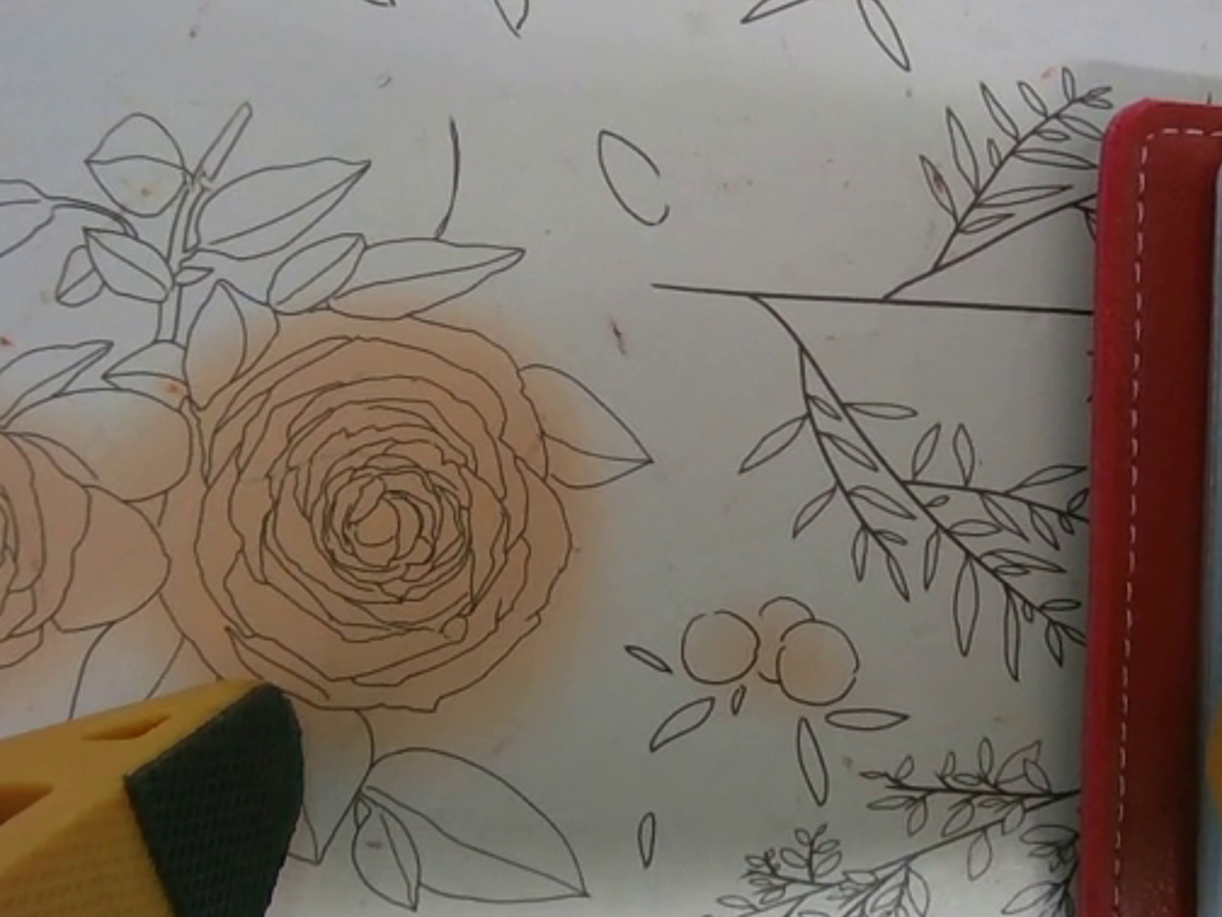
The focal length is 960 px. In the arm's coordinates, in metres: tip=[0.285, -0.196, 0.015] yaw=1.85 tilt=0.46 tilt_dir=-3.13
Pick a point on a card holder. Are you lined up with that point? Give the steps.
Card holder: at (1145, 515)
Spot straight below the gripper: (738, 697)
Offset right in the picture ~ 0.041 m
Offset up in the picture ~ 0.019 m
Picture right, in the arm's axes = (cos(yaw), sin(yaw)) = (cos(1.85), sin(1.85)) = (-0.276, 0.961)
Picture up, in the arm's axes = (-sin(yaw), cos(yaw)) = (-0.961, -0.276)
Move = offset right * picture right + offset up * picture up = 0.041 * (-0.276, 0.961) + 0.019 * (-0.961, -0.276) = (-0.030, 0.034) m
New position = tip + move = (0.285, -0.196) + (-0.030, 0.034) = (0.255, -0.162) m
Distance to move = sqrt((-0.030)**2 + 0.034**2) = 0.045 m
Lined up (within 0.02 m)? 0.045 >= 0.02, so no
